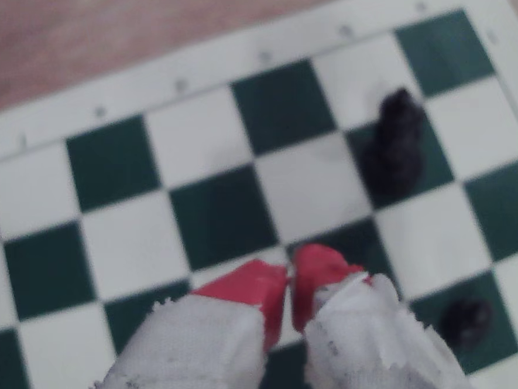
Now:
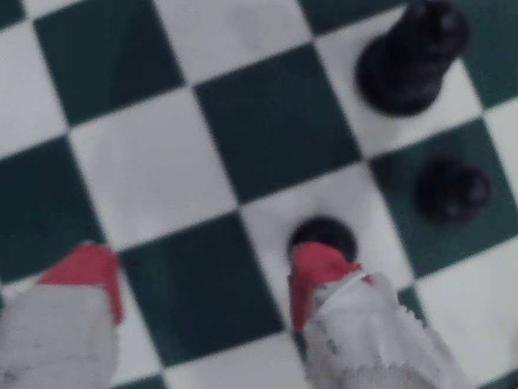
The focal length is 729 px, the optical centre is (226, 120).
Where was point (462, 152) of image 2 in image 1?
[475, 294]
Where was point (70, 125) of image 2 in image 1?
[192, 271]
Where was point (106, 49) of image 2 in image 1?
[223, 216]
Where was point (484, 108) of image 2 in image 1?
[493, 262]
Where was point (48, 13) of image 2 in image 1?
[180, 186]
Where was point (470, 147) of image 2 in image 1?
[481, 289]
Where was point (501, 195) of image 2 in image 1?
[502, 323]
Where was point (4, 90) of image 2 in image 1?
[142, 240]
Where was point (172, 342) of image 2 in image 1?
out of view
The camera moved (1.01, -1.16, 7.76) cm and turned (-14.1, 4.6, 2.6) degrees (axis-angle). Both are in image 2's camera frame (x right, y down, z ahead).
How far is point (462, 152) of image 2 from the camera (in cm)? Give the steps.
In image 1: (475, 294)
Lens distortion: too large to triangulate
Estimated depth ≈ 19.3 cm
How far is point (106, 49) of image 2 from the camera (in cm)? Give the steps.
In image 1: (223, 216)
Lens distortion: small
With the camera's turn undone = (223, 216) rotated by (14.1, -4.6, -2.6) degrees = (164, 37)
Disparity in x = 164 - 106 = 58 px
Pixels from centre = 164 - 226 = -62 px
Depth = (focal length · move right - pixels from centre · move ahead) / disparity = (729 · 1.01 - (-62) · 7.76) / 58 = (736.29 - (-481.12)) / 58 = 1217.41 / 58 = 21.0 cm
